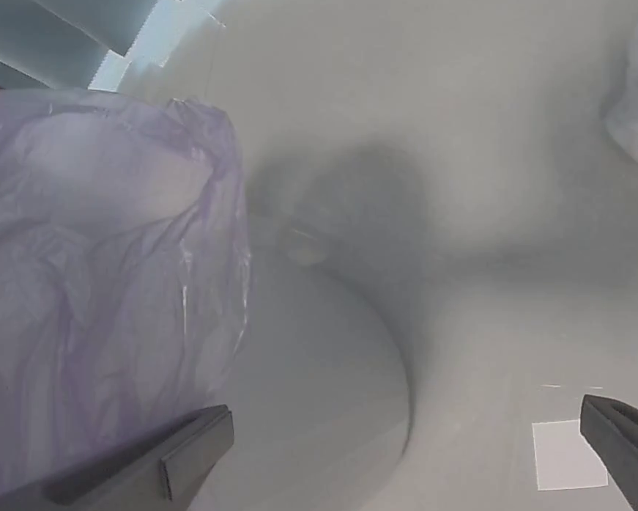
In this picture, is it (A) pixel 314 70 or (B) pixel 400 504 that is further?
(A) pixel 314 70

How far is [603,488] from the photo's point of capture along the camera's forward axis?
0.510ft

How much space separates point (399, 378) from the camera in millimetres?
239

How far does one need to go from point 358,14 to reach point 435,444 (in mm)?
368

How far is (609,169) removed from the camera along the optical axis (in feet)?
0.581

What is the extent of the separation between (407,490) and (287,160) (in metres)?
0.279

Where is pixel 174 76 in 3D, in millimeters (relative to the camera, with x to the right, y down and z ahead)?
(-217, -249, 513)

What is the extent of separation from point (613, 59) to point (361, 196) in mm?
206

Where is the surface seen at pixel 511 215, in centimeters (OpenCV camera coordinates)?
(11.8, -2.4, 21.3)

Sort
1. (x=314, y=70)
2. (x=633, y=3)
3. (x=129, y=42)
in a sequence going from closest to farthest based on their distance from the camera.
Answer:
1. (x=633, y=3)
2. (x=314, y=70)
3. (x=129, y=42)

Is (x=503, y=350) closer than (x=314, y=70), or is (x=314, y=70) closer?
(x=503, y=350)

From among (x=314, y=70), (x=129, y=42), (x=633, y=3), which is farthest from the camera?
(x=129, y=42)

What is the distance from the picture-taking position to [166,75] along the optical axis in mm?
531

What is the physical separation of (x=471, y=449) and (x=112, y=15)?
2.424 feet

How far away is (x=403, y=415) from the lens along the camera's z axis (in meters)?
0.231

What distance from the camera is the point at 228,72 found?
429 mm

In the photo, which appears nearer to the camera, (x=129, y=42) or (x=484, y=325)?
(x=484, y=325)

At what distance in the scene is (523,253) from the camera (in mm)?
206

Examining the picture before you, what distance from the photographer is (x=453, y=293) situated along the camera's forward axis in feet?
0.754

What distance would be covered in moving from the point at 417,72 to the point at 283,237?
175 mm

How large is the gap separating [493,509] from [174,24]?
0.724 meters

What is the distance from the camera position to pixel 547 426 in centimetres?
18.2

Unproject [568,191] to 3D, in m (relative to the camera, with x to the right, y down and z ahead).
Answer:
(0.147, -0.037, 0.192)
